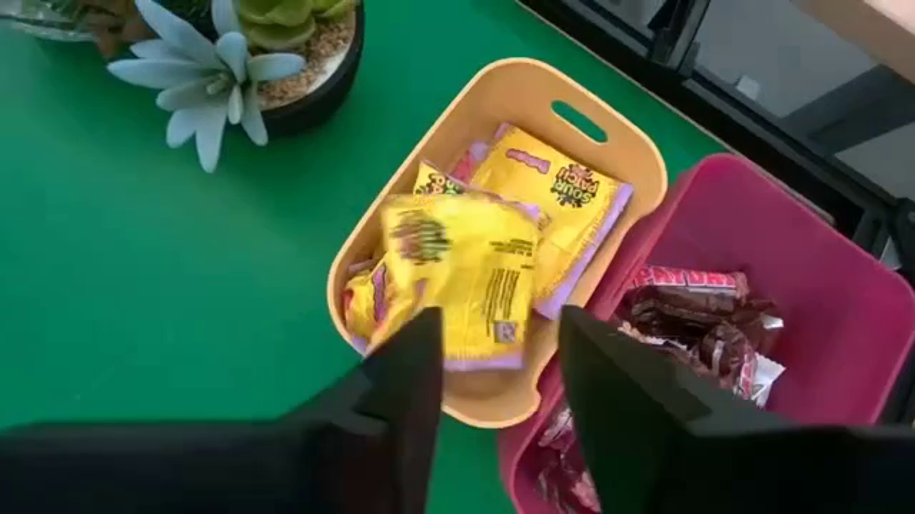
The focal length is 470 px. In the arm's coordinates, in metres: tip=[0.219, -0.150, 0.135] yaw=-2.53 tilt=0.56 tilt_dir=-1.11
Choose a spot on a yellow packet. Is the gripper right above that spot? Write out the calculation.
Yellow packet: at (458, 279)
Going straight down, the gripper lands at: (459, 341)
Offset right in the picture ≈ -0.001 m
Offset up in the picture ≈ 0.026 m
Picture right, in the arm's axes = (cos(yaw), sin(yaw)) = (cos(-2.53), sin(-2.53)) = (-0.819, -0.574)
Picture up, in the arm's axes = (-sin(yaw), cos(yaw)) = (0.574, -0.819)
Move = offset right * picture right + offset up * picture up = -0.001 * (-0.819, -0.574) + 0.026 * (0.574, -0.819) = (0.016, -0.021) m
Target = tip + move = (0.219, -0.150) + (0.016, -0.021) = (0.235, -0.171) m
Length of the move = sqrt(0.016^2 + (-0.021)^2) = 0.026 m
Lined up (within 0.02 m)? 0.026 >= 0.02, so no
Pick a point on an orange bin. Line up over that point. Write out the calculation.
Orange bin: at (628, 129)
Going straight down, the gripper lands at: (459, 341)
Offset right in the picture ≈ 0.080 m
Offset up in the picture ≈ 0.100 m
Picture right, in the arm's axes = (cos(yaw), sin(yaw)) = (cos(-2.53), sin(-2.53)) = (-0.819, -0.574)
Picture up, in the arm's axes = (-sin(yaw), cos(yaw)) = (0.574, -0.819)
Move = offset right * picture right + offset up * picture up = 0.080 * (-0.819, -0.574) + 0.100 * (0.574, -0.819) = (-0.008, -0.128) m
Target = tip + move = (0.219, -0.150) + (-0.008, -0.128) = (0.211, -0.278) m
Length of the move = sqrt((-0.008)^2 + (-0.128)^2) = 0.128 m
Lined up already (within 0.02 m)? 0.128 >= 0.02, so no
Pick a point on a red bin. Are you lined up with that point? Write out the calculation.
Red bin: at (844, 286)
Going straight down, the gripper lands at: (459, 341)
Offset right in the picture ≈ 0.200 m
Offset up in the picture ≈ 0.029 m
Picture right, in the arm's axes = (cos(yaw), sin(yaw)) = (cos(-2.53), sin(-2.53)) = (-0.819, -0.574)
Picture up, in the arm's axes = (-sin(yaw), cos(yaw)) = (0.574, -0.819)
Move = offset right * picture right + offset up * picture up = 0.200 * (-0.819, -0.574) + 0.029 * (0.574, -0.819) = (-0.147, -0.139) m
Target = tip + move = (0.219, -0.150) + (-0.147, -0.139) = (0.072, -0.289) m
Length of the move = sqrt((-0.147)^2 + (-0.139)^2) = 0.202 m
Lined up (within 0.02 m)? 0.202 >= 0.02, so no
